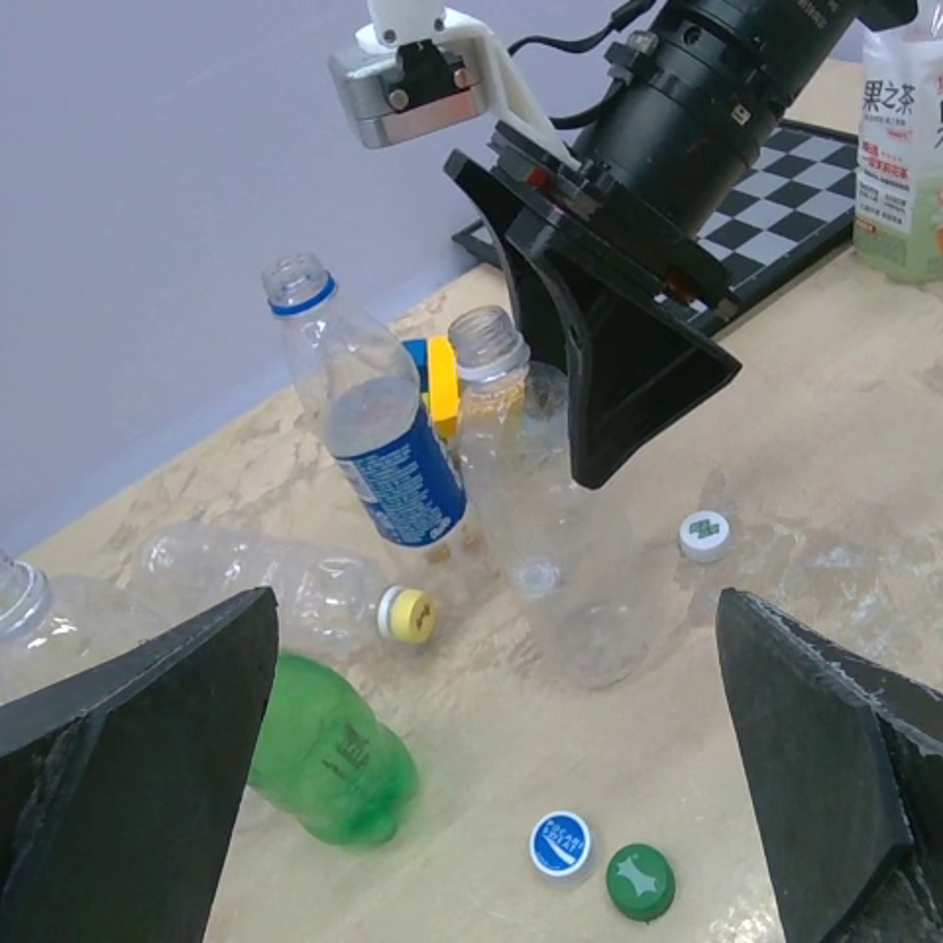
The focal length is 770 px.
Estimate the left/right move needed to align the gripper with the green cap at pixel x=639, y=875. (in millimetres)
53 mm to the right
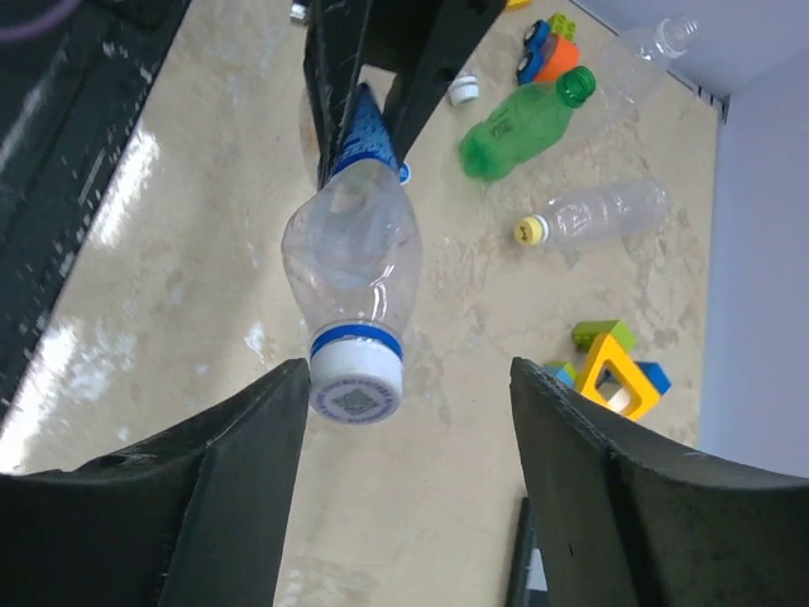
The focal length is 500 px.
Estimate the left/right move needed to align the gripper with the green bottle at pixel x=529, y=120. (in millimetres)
102 mm to the right
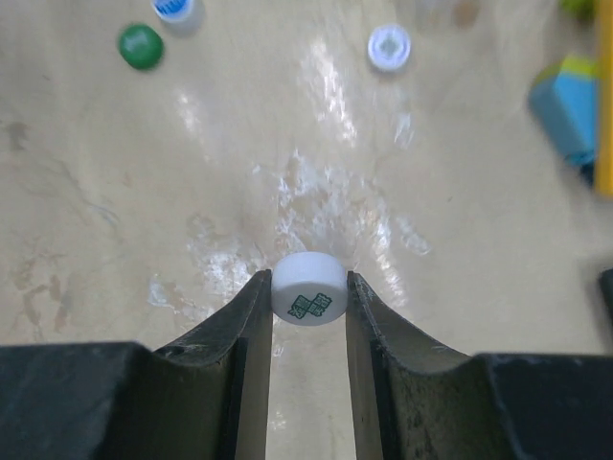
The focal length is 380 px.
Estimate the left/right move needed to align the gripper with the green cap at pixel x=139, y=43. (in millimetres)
121 mm to the left
